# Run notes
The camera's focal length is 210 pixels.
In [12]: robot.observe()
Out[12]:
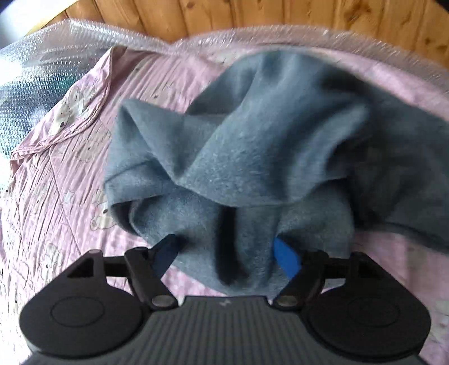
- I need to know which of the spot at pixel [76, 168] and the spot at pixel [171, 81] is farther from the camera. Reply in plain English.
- the spot at pixel [171, 81]
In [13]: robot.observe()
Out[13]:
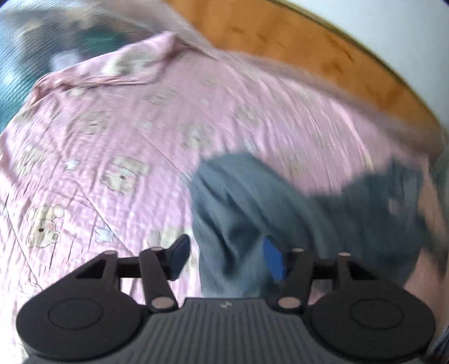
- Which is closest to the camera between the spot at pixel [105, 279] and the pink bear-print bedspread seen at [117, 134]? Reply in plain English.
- Looks like the spot at pixel [105, 279].
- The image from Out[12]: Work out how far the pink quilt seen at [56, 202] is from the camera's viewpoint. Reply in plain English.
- I'd say 9.3 inches.
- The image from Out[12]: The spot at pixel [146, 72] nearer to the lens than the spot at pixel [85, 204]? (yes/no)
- No
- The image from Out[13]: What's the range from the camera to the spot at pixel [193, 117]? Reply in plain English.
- I'd estimate 14.7 inches.
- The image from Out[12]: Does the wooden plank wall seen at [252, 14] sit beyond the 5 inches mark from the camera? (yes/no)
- Yes
